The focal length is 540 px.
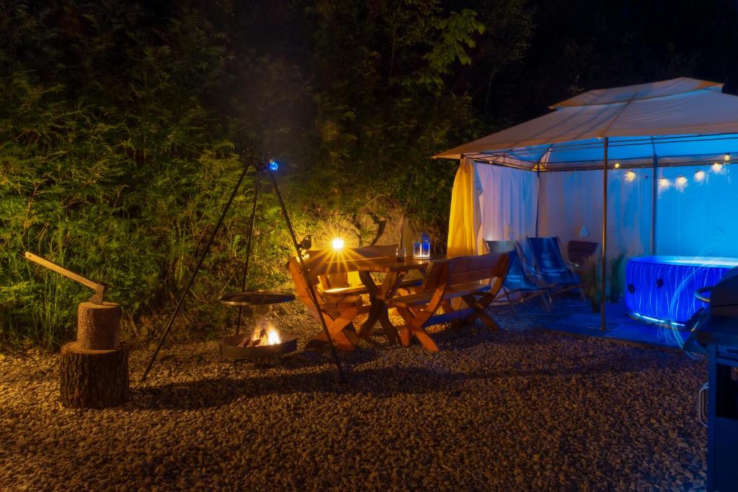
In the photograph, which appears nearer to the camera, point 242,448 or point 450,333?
point 242,448

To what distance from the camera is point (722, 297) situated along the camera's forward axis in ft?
6.38

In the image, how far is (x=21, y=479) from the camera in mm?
2377

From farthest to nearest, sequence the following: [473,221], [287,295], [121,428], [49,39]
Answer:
1. [473,221]
2. [49,39]
3. [287,295]
4. [121,428]

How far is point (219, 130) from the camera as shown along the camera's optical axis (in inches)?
206

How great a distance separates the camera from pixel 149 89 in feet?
15.3

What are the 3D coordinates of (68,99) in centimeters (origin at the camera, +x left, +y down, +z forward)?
(245, -120, 439)

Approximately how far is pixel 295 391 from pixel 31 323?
2.36 m

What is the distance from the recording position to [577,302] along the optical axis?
7.24 m

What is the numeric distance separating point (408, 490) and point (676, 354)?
128 inches

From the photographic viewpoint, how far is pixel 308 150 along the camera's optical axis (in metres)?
6.30

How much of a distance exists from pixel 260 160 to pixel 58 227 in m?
1.72

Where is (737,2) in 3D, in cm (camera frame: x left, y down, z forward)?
(-934, -617, 1360)

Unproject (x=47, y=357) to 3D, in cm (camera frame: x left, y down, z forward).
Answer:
(251, 87, 420)

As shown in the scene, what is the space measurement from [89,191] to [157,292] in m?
1.11

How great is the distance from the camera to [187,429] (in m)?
2.93

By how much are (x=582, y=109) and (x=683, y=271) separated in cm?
213

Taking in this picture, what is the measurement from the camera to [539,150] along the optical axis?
7.46 meters

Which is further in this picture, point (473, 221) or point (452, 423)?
point (473, 221)

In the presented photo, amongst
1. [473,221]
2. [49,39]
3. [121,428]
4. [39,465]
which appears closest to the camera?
[39,465]

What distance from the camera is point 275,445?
108 inches

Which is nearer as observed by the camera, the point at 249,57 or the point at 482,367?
the point at 482,367

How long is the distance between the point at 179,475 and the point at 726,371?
7.42 ft
